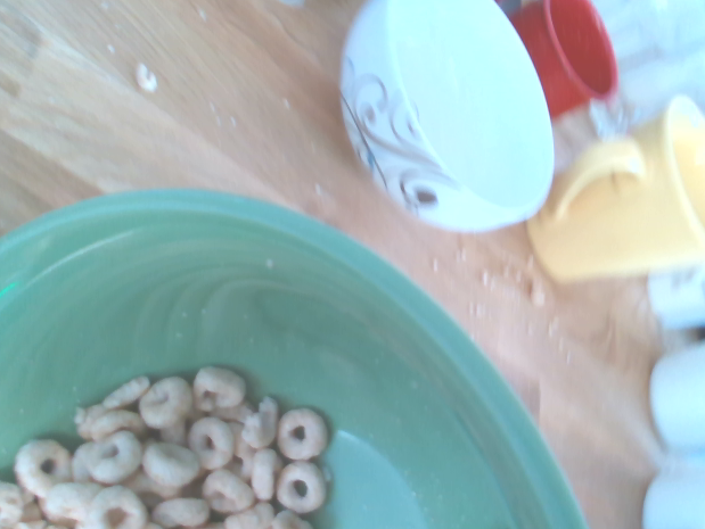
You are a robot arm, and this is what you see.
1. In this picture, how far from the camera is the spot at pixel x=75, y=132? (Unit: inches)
11.0in.
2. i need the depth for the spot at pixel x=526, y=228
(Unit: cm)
48.7cm.
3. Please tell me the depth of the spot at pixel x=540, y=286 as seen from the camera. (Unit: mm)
482mm.
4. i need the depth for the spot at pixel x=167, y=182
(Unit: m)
0.300m.
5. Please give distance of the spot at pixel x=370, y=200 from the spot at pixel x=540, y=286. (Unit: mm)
162mm.
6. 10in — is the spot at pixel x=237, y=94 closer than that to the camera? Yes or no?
No.
